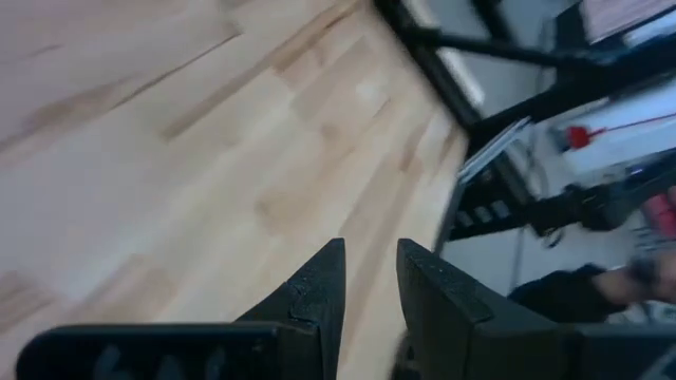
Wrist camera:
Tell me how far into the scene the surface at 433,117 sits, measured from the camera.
0.589 meters.
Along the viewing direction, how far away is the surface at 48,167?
0.226 meters.
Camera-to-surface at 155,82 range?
0.289 meters.
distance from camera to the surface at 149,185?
0.264 meters.
